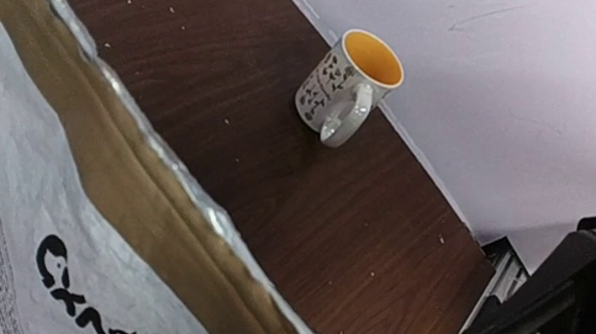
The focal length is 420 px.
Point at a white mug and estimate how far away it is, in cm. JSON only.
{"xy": [343, 90], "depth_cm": 45.1}
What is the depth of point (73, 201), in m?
0.091
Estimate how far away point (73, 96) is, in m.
0.084
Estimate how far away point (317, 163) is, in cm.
51.1
